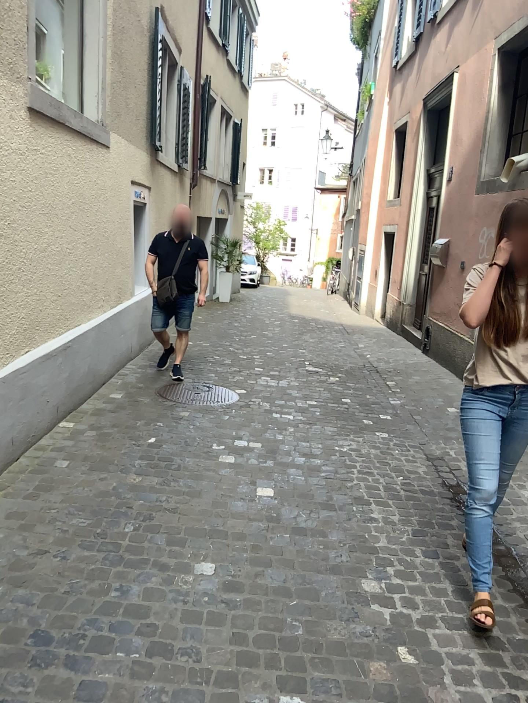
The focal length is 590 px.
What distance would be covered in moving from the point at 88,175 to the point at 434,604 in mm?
3724

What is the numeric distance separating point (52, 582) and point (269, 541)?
97cm

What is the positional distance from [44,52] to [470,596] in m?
3.95

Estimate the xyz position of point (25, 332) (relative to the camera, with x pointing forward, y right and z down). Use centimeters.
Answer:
(336, -136, -7)

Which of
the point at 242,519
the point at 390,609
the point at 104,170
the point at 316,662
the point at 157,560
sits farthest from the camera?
the point at 104,170

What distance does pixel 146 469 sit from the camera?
11.1ft

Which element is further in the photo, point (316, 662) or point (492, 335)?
point (492, 335)

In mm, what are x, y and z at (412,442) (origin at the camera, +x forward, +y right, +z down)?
(4305, 1098, 723)

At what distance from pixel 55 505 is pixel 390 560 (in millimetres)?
1605

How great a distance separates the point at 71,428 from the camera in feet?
12.6

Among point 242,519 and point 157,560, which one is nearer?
point 157,560

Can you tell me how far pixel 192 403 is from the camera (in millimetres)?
4723

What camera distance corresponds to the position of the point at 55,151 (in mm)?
3719

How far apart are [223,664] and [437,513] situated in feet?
5.41

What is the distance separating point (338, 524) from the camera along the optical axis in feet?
9.69

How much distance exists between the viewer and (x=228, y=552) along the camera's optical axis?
259cm

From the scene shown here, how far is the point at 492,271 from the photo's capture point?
2.32 metres

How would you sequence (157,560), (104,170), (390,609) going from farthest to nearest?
(104,170) > (157,560) > (390,609)

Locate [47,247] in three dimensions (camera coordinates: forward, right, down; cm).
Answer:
(363, -134, -60)

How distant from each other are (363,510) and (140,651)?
1.52 m

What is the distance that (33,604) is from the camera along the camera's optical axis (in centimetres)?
210

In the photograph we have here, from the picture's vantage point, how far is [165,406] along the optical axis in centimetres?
458

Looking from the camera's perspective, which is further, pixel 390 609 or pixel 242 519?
pixel 242 519
